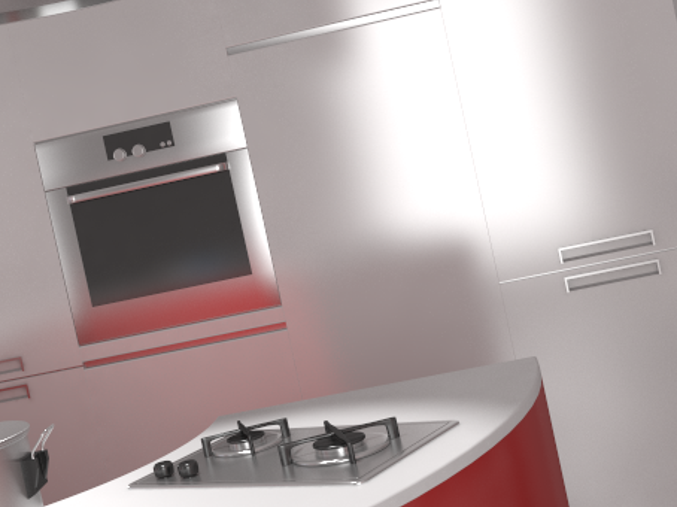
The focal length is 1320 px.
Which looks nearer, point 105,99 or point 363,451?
point 363,451

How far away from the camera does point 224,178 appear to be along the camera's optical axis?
12.1 ft

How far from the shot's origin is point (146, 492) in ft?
6.71

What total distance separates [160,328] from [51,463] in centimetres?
51

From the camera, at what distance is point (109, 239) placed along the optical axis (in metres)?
3.73

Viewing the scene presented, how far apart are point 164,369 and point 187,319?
0.51 ft

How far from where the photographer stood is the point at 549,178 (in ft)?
12.0

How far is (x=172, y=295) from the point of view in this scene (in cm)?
374

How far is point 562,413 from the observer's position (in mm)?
3710

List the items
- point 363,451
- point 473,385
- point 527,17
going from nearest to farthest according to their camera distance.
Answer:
point 363,451 < point 473,385 < point 527,17

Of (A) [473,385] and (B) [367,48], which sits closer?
(A) [473,385]

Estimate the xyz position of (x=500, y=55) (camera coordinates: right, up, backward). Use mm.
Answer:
(438, 538, -3618)

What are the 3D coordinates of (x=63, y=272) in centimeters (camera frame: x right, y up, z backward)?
(-79, -5, -375)

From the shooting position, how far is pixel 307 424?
7.55 feet

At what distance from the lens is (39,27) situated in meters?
3.67

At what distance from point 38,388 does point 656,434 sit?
173cm

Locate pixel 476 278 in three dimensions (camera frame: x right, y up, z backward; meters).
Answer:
(0.38, -0.07, -3.68)

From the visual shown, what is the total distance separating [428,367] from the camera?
3715 millimetres

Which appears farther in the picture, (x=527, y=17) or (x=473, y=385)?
(x=527, y=17)

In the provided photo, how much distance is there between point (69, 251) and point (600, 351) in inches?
59.2

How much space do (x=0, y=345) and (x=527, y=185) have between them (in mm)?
1559

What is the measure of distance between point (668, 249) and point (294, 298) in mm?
1024

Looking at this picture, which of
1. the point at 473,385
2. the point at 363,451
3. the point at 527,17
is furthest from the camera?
the point at 527,17
